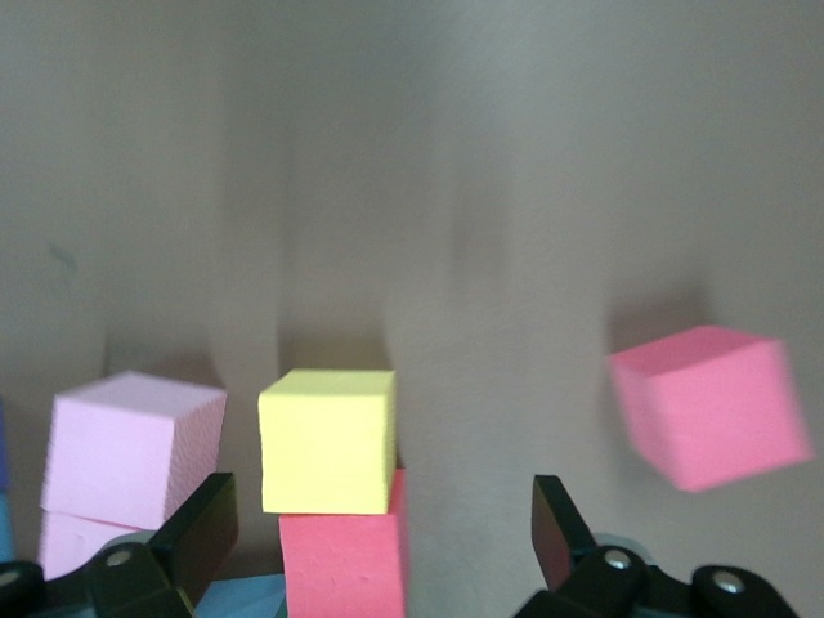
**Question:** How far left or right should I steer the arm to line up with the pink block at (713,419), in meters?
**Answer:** 0.150 m to the right

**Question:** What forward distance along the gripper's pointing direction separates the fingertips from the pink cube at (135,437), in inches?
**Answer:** Roughly 3.2 in

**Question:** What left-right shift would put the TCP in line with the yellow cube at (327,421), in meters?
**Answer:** 0.030 m to the left

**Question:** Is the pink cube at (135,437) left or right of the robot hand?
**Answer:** Left

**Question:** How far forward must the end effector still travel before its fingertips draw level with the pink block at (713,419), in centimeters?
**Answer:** Roughly 6.9 cm

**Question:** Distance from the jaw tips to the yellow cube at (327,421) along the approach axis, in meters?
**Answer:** Roughly 0.061 m

